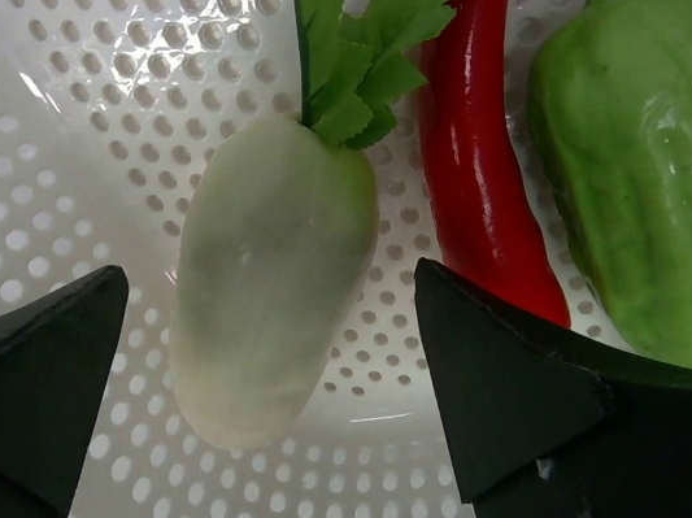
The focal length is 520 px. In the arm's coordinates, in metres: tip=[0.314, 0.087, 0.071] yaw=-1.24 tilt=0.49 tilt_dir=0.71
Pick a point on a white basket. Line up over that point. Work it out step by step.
White basket: pixel (69, 44)
Going straight down, the gripper lands at: (268, 276)
Error right in the picture: about -0.076 m
Error up in the picture: about 0.060 m
Picture right, in the arm's axes = (cos(yaw), sin(yaw)) = (cos(-1.24), sin(-1.24)) = (0.325, -0.946)
Picture up, in the arm's axes = (-sin(yaw), cos(yaw)) = (0.946, 0.325)
Move = error right * picture right + error up * picture up = -0.076 * (0.325, -0.946) + 0.060 * (0.946, 0.325) = (0.032, 0.091) m
Target = tip + move = (0.314, 0.087) + (0.032, 0.091) = (0.346, 0.178) m
Length of the move = sqrt(0.032^2 + 0.091^2) = 0.096 m
Lined up before the move (within 0.02 m)? 0.096 >= 0.02, so no
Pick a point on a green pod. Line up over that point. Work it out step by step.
Green pod: pixel (614, 79)
Going straight down, the gripper lands at: (268, 276)
Error right in the picture: about 0.079 m
Error up in the picture: about 0.058 m
Picture right, in the arm's axes = (cos(yaw), sin(yaw)) = (cos(-1.24), sin(-1.24)) = (0.325, -0.946)
Picture up, in the arm's axes = (-sin(yaw), cos(yaw)) = (0.946, 0.325)
Move = error right * picture right + error up * picture up = 0.079 * (0.325, -0.946) + 0.058 * (0.946, 0.325) = (0.081, -0.056) m
Target = tip + move = (0.314, 0.087) + (0.081, -0.056) = (0.395, 0.031) m
Length of the move = sqrt(0.081^2 + (-0.056)^2) = 0.098 m
Lined up before the move (within 0.02 m)? 0.098 >= 0.02, so no
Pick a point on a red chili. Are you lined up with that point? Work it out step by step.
Red chili: pixel (490, 239)
Going straight down, the gripper lands at: (268, 276)
Error right in the picture: about 0.062 m
Error up in the picture: about 0.011 m
Picture right, in the arm's axes = (cos(yaw), sin(yaw)) = (cos(-1.24), sin(-1.24)) = (0.325, -0.946)
Picture up, in the arm's axes = (-sin(yaw), cos(yaw)) = (0.946, 0.325)
Move = error right * picture right + error up * picture up = 0.062 * (0.325, -0.946) + 0.011 * (0.946, 0.325) = (0.031, -0.055) m
Target = tip + move = (0.314, 0.087) + (0.031, -0.055) = (0.345, 0.032) m
Length of the move = sqrt(0.031^2 + (-0.055)^2) = 0.063 m
Lined up (within 0.02 m)? 0.063 >= 0.02, so no
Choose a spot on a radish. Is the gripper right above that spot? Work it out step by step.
Radish: pixel (282, 218)
Going straight down, the gripper lands at: (268, 276)
Error right in the picture: about 0.007 m
Error up in the picture: about 0.024 m
Picture right, in the arm's axes = (cos(yaw), sin(yaw)) = (cos(-1.24), sin(-1.24)) = (0.325, -0.946)
Picture up, in the arm's axes = (-sin(yaw), cos(yaw)) = (0.946, 0.325)
Move = error right * picture right + error up * picture up = 0.007 * (0.325, -0.946) + 0.024 * (0.946, 0.325) = (0.025, 0.001) m
Target = tip + move = (0.314, 0.087) + (0.025, 0.001) = (0.339, 0.088) m
Length of the move = sqrt(0.025^2 + 0.001^2) = 0.025 m
Lined up (within 0.02 m)? 0.025 >= 0.02, so no
